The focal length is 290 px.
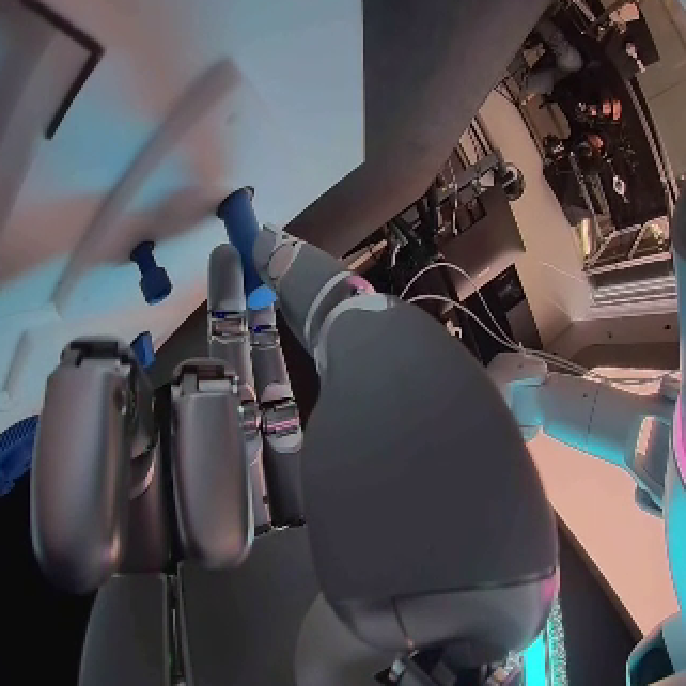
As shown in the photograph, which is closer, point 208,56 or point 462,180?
point 208,56

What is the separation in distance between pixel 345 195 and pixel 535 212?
9.752ft

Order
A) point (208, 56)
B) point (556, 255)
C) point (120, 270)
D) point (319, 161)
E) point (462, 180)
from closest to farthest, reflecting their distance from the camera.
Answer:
point (208, 56) → point (120, 270) → point (319, 161) → point (462, 180) → point (556, 255)

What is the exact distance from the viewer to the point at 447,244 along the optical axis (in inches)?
56.26

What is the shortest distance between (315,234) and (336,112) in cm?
19.8

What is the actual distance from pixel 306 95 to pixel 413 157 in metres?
0.243

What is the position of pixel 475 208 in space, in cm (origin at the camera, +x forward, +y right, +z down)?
(137.1, 70.1, -56.8)

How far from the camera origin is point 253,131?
0.104 metres

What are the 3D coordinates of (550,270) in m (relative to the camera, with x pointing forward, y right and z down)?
(2.489, 2.126, -0.606)

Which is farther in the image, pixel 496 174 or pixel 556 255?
pixel 556 255

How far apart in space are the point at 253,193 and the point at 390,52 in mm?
93

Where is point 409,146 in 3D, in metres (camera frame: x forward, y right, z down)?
(0.268, 0.070, -0.162)

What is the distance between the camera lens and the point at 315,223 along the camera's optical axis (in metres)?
0.295

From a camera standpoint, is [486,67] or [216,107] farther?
[486,67]

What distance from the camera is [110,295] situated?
0.371 feet

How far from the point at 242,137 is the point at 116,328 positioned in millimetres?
124

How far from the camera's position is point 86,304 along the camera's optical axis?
0.102 meters

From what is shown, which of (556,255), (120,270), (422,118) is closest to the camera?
(120,270)

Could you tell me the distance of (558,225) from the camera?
2357mm

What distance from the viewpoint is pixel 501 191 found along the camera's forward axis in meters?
1.312

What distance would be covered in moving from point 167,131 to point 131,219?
0.032 metres

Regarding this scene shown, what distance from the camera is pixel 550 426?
0.381m

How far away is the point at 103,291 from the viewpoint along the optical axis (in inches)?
4.19
